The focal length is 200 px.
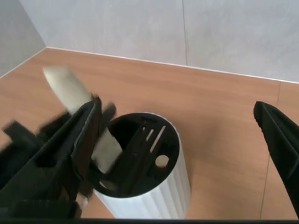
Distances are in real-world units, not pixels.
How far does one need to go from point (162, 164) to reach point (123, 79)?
1.932 ft

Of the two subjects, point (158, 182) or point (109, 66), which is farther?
point (109, 66)

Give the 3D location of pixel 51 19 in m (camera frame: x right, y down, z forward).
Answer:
(-0.430, -0.413, 0.925)

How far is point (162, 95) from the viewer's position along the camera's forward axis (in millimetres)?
709

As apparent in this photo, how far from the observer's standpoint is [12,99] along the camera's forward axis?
90.0 centimetres

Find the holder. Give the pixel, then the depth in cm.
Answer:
(159,186), 26.8 cm

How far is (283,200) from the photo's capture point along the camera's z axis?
391 millimetres

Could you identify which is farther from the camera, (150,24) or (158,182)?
(150,24)

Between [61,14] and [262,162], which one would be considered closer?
[262,162]

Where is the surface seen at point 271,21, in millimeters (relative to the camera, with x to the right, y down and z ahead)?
(320, -239, 510)

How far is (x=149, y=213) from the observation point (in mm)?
282

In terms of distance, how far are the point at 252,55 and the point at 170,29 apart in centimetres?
27.4

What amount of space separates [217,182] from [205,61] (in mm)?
417

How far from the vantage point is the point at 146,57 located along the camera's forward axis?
815 millimetres

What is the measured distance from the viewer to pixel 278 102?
0.566m

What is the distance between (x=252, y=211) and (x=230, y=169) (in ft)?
0.324

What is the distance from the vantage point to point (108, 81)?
835 mm

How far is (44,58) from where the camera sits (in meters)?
1.061

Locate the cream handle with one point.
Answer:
[72,93]
